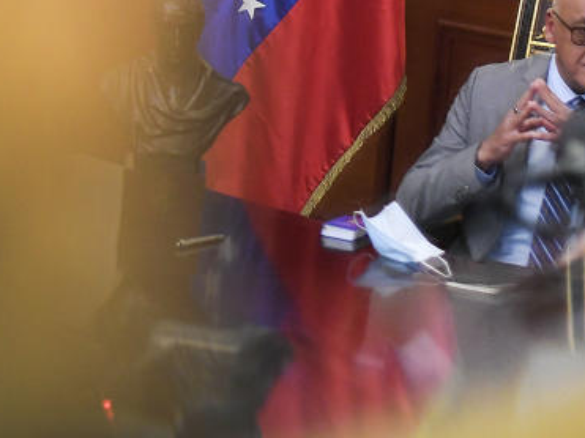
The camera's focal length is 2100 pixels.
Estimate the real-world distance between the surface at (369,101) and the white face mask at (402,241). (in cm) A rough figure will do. 126 centimeters
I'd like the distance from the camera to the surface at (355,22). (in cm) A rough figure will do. 452 centimeters
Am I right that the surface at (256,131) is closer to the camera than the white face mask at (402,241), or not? no
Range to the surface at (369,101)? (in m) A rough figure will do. 4.49 meters
